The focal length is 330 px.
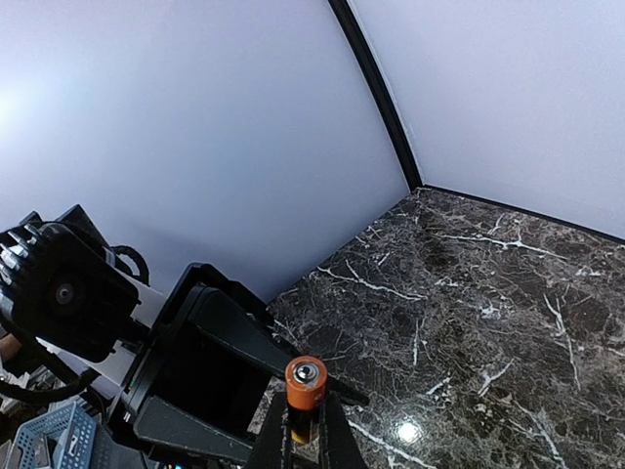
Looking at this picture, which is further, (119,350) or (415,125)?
(415,125)

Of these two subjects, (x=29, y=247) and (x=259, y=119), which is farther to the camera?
(x=259, y=119)

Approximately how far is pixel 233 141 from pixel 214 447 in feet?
2.084

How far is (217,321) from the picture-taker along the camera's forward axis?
0.133m

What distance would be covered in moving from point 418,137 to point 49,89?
2.745ft

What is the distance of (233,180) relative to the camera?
0.686 m

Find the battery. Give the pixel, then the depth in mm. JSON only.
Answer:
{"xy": [305, 382], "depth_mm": 78}

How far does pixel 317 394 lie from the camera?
3.13 inches

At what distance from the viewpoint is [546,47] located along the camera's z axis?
365 mm

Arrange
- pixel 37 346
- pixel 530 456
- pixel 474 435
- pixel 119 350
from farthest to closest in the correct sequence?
pixel 37 346 → pixel 474 435 → pixel 530 456 → pixel 119 350

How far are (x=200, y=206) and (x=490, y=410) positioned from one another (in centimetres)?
62.2

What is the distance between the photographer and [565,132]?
424mm

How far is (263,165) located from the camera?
70.7cm

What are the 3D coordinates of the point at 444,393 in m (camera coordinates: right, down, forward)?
(0.189, 0.211, 0.387)

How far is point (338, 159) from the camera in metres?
0.788

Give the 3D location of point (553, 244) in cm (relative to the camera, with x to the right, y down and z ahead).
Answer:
(44.1, 1.6, 47.7)

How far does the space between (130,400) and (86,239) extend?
7.5 centimetres

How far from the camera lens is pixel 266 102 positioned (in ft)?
2.207
